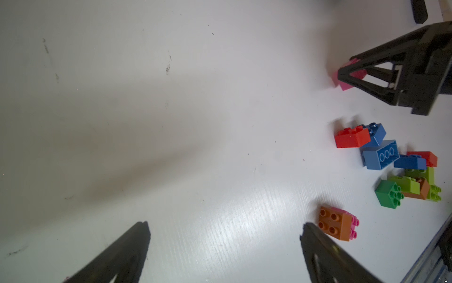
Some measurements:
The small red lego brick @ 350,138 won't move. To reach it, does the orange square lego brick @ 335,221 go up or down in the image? up
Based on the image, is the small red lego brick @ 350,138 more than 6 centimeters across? No.
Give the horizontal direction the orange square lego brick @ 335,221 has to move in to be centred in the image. left
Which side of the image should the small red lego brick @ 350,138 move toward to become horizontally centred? left
